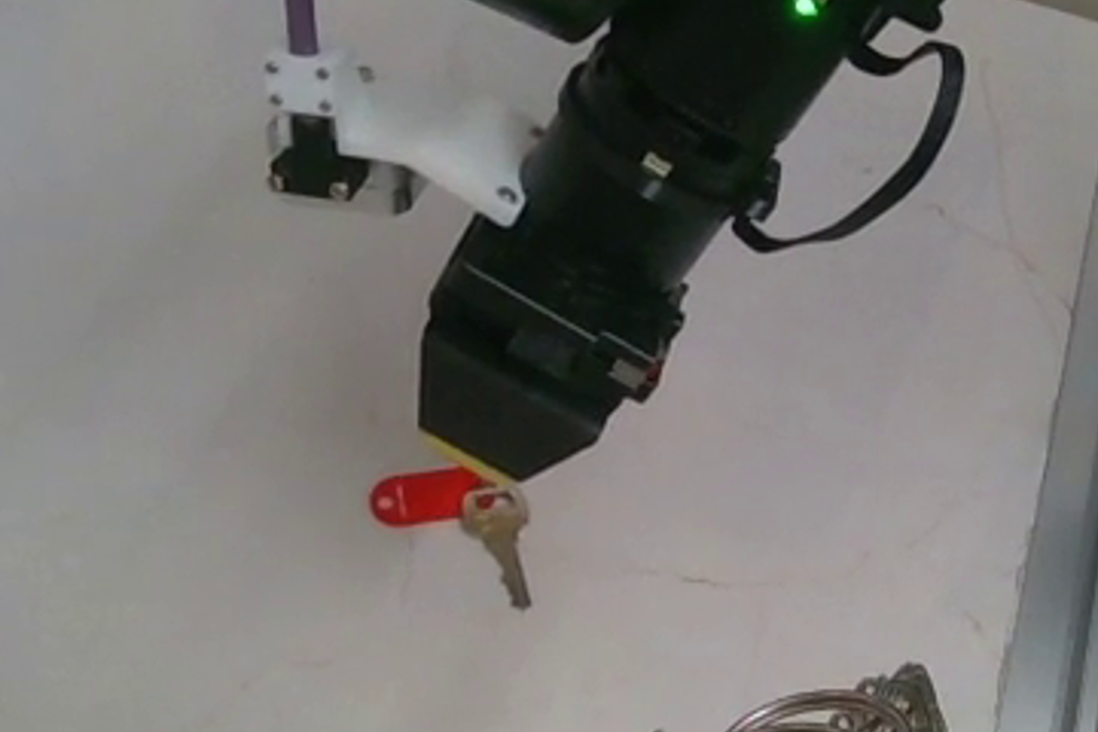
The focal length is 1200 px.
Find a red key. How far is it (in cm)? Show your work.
Location: (410, 498)
Opposite edges: (370, 505), (470, 492)
Span in pixels = √((470 − 370)² + (505 − 492)²) = 101 px
Physical span ≈ 3.8 cm
Distance = focal length × physical span ÷ span in pixels = 1200 × 3.8 ÷ 101 = 45.1 cm
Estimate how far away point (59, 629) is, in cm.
42.2
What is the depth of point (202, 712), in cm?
41.0
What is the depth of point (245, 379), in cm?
49.0
